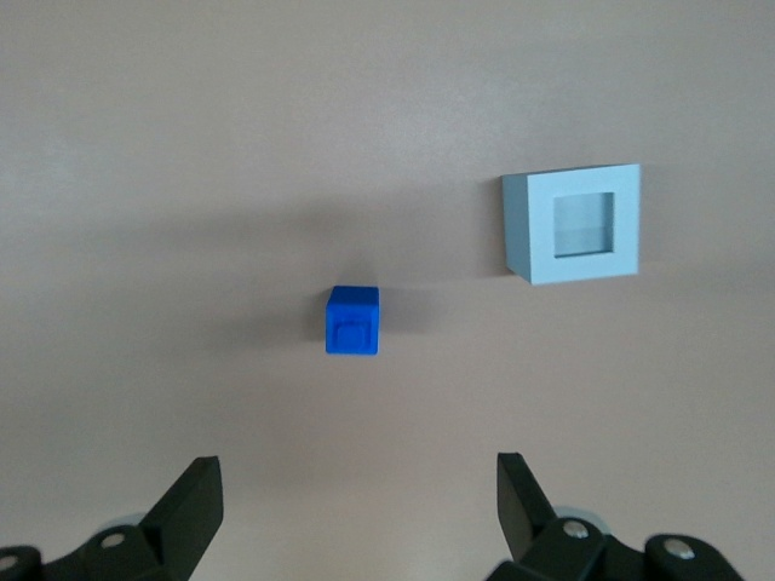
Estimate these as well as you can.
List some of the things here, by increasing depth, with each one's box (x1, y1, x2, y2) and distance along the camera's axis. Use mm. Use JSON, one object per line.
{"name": "light blue hollow box", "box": [501, 165, 641, 284], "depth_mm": 385}
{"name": "blue cube", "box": [326, 286, 380, 356], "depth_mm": 390}

